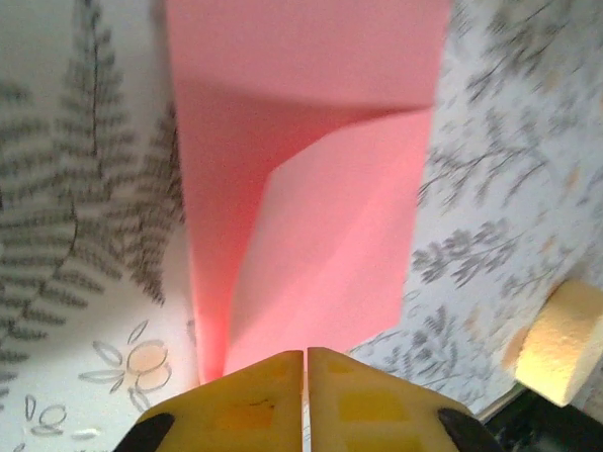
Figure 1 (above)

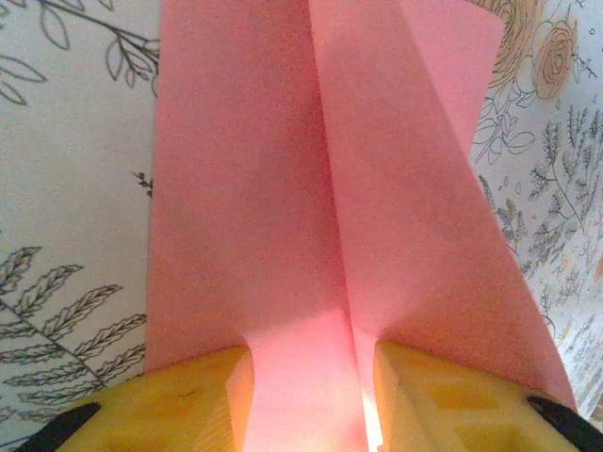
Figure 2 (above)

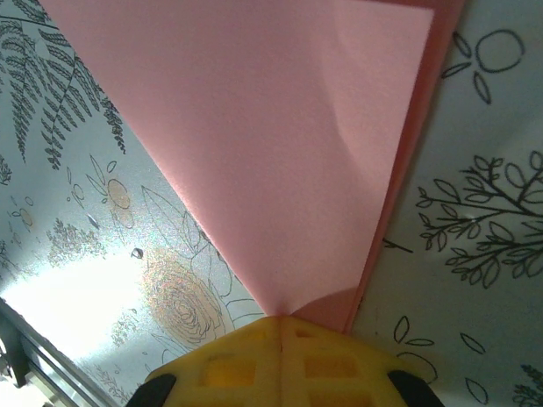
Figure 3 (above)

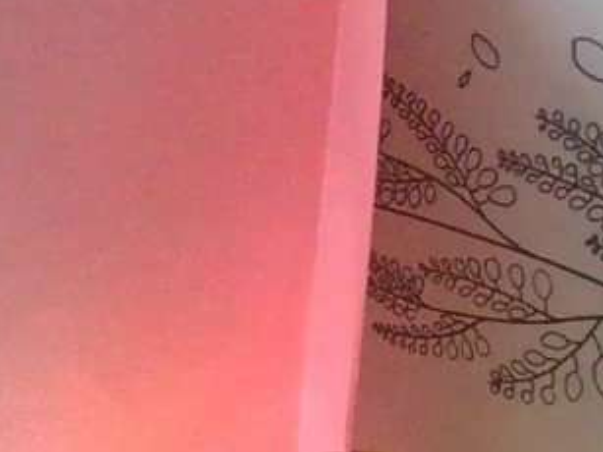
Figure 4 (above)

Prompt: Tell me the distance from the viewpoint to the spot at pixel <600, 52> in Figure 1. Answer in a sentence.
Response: The camera is 21.6 cm from the spot at pixel <600, 52> in Figure 1.

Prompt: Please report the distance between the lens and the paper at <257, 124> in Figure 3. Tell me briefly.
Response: It's roughly 7.0 cm from the lens.

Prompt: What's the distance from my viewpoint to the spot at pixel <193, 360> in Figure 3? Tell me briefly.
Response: 6.8 cm, roughly.

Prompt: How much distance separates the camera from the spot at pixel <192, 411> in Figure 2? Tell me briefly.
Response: Approximately 6.2 cm.

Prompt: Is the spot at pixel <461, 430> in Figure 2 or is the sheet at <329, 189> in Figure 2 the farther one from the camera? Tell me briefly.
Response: The sheet at <329, 189> in Figure 2, by depth.

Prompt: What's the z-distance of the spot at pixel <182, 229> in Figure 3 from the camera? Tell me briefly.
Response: Depth: 10.1 cm.

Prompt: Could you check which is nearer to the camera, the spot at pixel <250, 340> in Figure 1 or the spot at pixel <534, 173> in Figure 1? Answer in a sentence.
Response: The closer one is the spot at pixel <250, 340> in Figure 1.

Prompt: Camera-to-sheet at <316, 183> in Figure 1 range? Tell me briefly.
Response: 12.2 cm from the camera.

